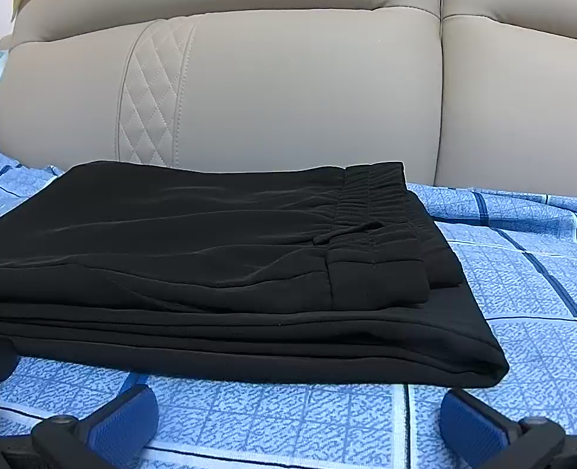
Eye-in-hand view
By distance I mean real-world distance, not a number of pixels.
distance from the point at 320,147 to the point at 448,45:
20 cm
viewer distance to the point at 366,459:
13 cm
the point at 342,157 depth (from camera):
47 cm
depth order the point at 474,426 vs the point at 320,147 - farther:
The point at 320,147
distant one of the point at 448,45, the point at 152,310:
The point at 448,45
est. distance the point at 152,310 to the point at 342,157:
33 cm
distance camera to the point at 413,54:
46 cm
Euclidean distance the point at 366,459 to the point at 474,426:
4 cm
